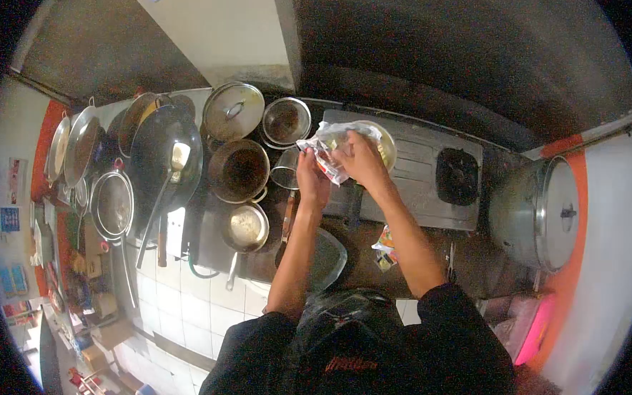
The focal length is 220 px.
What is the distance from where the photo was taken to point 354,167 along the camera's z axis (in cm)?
42.6

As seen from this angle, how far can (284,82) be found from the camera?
2.552ft

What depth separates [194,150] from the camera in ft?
2.37

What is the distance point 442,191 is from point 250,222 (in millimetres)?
762

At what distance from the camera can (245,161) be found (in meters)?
0.81

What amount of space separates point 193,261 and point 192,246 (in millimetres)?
69

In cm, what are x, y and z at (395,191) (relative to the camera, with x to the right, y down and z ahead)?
(15.2, -1.1, 40.7)

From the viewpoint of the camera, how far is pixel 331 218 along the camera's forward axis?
78.9 cm

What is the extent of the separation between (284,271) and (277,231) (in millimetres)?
406

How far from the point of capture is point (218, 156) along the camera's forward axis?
2.652 feet

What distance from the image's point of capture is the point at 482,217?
76.9 centimetres

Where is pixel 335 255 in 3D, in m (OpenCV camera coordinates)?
(0.074, 0.218, 0.809)

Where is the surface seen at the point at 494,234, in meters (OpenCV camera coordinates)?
(0.855, 0.181, 0.790)

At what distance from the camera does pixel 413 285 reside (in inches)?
15.41

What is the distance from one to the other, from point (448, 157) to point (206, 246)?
1058 millimetres

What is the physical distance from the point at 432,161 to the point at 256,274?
826mm

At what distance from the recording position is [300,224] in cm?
45.2

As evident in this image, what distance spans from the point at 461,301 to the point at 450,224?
1.538 ft
